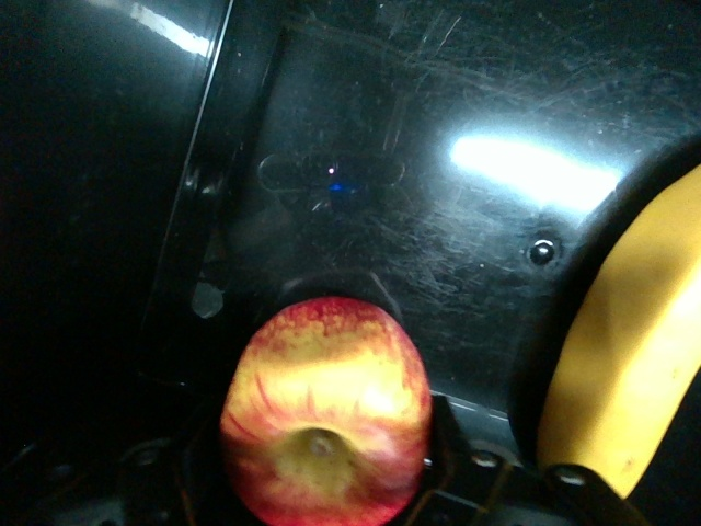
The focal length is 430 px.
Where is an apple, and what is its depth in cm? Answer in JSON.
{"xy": [324, 424], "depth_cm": 11.8}
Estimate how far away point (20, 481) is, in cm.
10.1
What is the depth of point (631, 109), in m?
0.166
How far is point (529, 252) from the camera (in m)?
0.176
